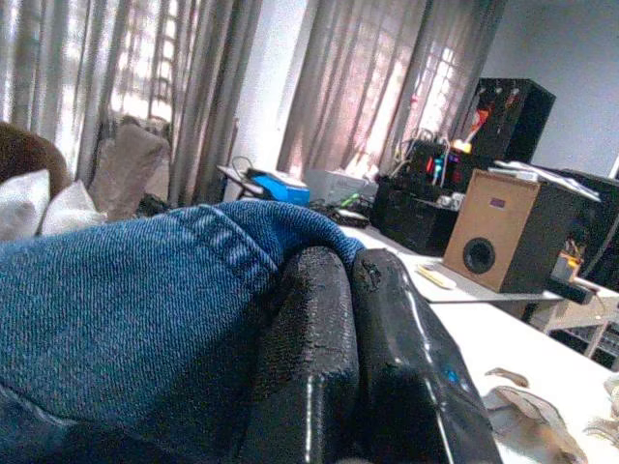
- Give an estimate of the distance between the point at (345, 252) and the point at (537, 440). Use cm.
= 51.2
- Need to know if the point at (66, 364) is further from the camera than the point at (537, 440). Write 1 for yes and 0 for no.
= 0
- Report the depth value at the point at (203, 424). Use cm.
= 8.4
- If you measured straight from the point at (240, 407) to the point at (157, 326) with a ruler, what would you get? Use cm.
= 2.5
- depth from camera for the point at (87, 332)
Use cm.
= 8.3
